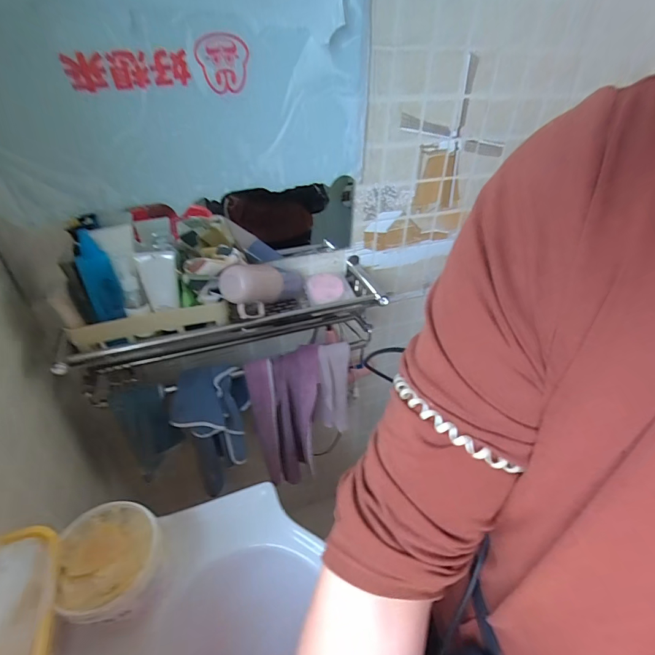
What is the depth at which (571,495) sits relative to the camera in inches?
7.63

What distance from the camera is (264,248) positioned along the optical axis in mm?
800

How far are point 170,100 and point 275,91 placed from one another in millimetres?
183

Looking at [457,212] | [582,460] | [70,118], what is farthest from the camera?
[457,212]

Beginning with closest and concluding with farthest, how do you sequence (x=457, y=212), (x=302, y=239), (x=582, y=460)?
(x=582, y=460)
(x=457, y=212)
(x=302, y=239)

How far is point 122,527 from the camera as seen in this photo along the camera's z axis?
48.6 centimetres

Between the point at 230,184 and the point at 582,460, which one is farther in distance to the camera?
the point at 230,184

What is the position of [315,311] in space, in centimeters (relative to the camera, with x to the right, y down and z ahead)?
(-2.3, -3.0, 69.6)

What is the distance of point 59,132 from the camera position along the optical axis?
52.1 centimetres

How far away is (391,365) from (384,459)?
32.38 inches

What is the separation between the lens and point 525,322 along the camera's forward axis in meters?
0.18

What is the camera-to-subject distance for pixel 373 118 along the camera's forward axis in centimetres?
65.2

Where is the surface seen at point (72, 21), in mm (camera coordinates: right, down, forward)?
(-385, -461, 556)

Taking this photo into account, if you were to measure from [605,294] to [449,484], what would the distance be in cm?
13.5

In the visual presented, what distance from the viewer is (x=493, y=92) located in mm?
716

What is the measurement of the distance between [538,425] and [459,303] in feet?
0.26

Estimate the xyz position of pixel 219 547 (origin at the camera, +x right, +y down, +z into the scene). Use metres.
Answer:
(-0.167, 0.341, 0.572)

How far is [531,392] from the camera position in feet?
0.64

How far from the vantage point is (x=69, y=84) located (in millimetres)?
499

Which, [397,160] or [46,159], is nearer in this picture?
[46,159]

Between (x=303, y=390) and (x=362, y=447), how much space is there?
520 millimetres

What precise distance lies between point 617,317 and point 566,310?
0.02 m

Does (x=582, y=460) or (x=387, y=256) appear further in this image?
(x=387, y=256)
